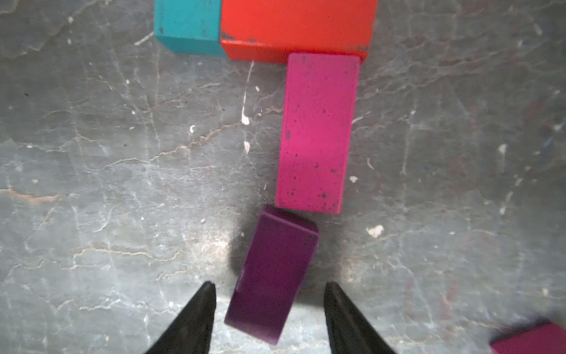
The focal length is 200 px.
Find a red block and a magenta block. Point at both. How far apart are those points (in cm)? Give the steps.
Red block: at (297, 27), depth: about 7.6 cm
Magenta block: at (315, 131), depth: about 8.2 cm
Gap in the image plane: about 3.7 cm
Depth gap = 8.2 - 7.6 = 0.6 cm
Total distance = sqrt(gap in the image plane^2 + depth gap^2) = sqrt(3.7^2 + 0.6^2) = 3.7 cm
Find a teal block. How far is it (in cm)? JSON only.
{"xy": [186, 24], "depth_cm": 8.1}
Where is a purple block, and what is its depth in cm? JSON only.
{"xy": [273, 272], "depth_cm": 9.4}
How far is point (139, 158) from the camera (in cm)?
10.8
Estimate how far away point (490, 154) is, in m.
0.090
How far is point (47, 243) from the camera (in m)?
0.122
